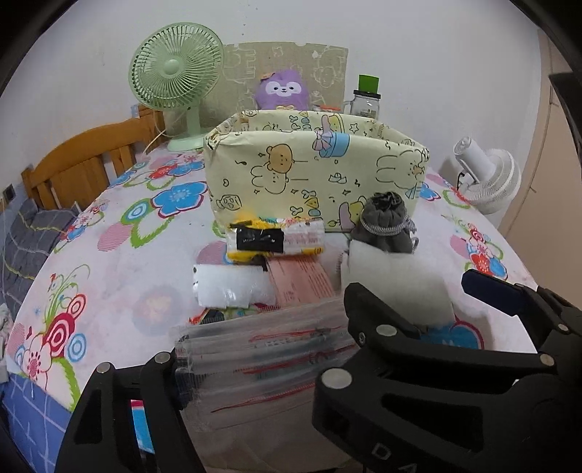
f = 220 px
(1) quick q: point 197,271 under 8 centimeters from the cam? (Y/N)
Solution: N.
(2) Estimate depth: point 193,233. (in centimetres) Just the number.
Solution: 21.5
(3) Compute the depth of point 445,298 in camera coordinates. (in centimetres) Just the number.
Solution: 13.5
